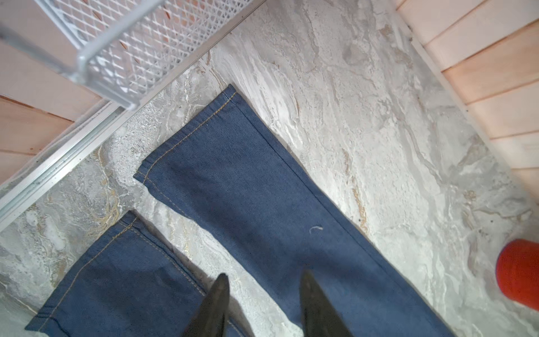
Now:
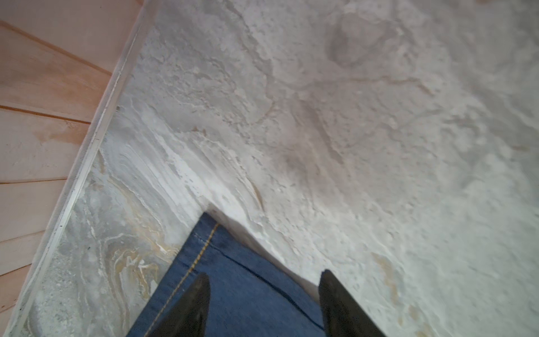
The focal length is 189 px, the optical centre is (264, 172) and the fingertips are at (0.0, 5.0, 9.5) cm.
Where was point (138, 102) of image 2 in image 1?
[244, 36]
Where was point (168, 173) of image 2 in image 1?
[251, 79]
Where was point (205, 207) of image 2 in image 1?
[268, 104]
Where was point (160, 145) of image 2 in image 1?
[251, 63]
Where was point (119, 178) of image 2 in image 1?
[218, 72]
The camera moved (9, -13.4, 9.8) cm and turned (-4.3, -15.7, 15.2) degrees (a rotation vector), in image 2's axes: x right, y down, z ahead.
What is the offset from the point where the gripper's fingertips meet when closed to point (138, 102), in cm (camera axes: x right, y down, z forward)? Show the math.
Same point in image 1: (244, 36)
Lens distortion: small
Without the rotation = (244, 36) rotated by (4.3, 15.7, -15.2) degrees = (257, 20)
Parallax in x = 257 − 138 = 119 px
Pixels from centre = 257 − 264 = -7 px
Depth = (focal length × move right − pixels from centre × move ahead) / parallax = (189 × 9 − (-7) × 9.8) / 119 = (1701 − (-68.6)) / 119 = 1769.6 / 119 = 14.9 cm
Right of the camera ≈ -10.0 cm
Down from the camera ≈ -5.1 cm
From the fingertips = (right, down, depth) − fingertips = (-10.0, -5.1, 14.9) − (0.0, 5.0, 9.5) = (-10.0, -10.1, 5.4) cm
Between the fingers? no
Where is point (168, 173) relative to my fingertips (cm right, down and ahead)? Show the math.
Same point in image 1: (251, 79)
Lens distortion: small, but non-square pixels can throw off triangulation
Estimated depth ≈ 14.4 cm
Right of the camera = (x − centre x) × depth / focal length = (168 − 264) × 14.4 / 189 = -7.3 cm
Down from the camera = (y − centre y) × depth / focal length = (173 − 172) × 14.4 / 189 = 0.1 cm
From the fingertips = (right, down, depth) − fingertips = (-7.3, 0.1, 14.4) − (0.0, 5.0, 9.5) = (-7.3, -4.9, 4.9) cm
Between the fingers? no
